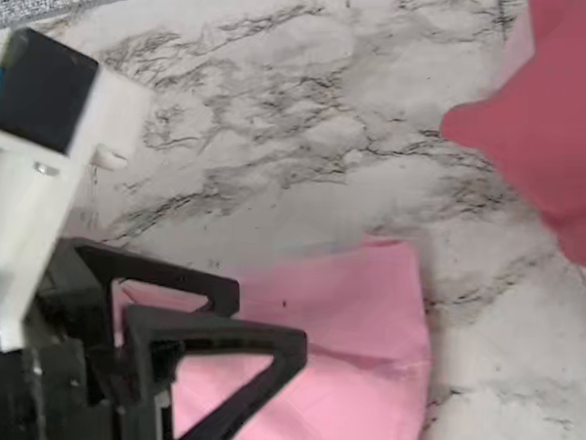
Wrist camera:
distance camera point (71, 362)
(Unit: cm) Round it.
18 centimeters

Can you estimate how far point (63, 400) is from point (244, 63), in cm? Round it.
35 centimeters

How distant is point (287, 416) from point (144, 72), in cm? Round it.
34 centimeters

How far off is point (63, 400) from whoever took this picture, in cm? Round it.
18 centimeters

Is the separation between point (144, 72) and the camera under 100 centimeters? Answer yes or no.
Yes

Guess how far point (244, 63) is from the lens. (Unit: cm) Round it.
49 centimeters

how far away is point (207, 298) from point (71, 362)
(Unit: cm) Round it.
12 centimeters

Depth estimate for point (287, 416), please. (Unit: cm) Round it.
32 centimeters

